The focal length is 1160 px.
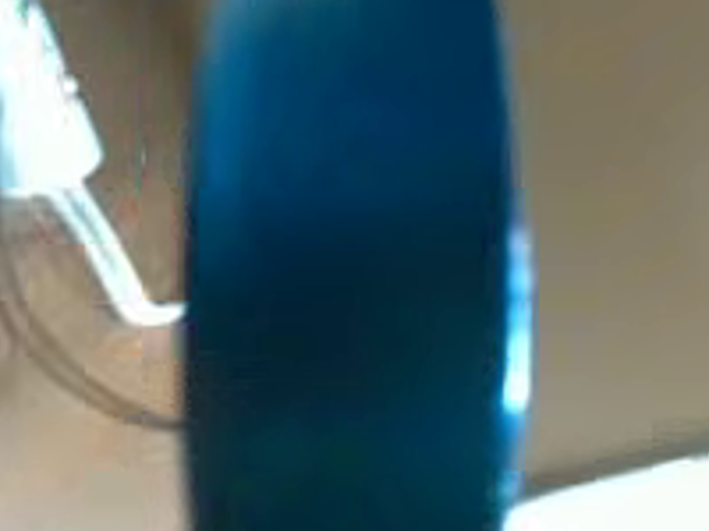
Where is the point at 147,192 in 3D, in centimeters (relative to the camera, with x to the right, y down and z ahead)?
(-13.2, -4.8, 73.7)

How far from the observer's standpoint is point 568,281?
95.8 cm

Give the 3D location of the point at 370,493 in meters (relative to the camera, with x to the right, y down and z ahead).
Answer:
(0.001, 0.011, 0.058)

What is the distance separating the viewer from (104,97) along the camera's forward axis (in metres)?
0.724

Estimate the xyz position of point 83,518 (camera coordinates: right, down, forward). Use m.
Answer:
(-0.126, 0.116, 0.551)

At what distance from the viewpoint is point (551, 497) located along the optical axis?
1.009 metres

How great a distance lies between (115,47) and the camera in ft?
2.501

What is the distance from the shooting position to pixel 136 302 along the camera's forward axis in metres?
0.669

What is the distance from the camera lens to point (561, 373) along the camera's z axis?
981mm

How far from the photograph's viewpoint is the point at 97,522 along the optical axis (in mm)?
564

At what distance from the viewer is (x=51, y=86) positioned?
0.597 metres

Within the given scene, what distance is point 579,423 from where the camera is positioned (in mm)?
990

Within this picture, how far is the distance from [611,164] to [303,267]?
0.900m
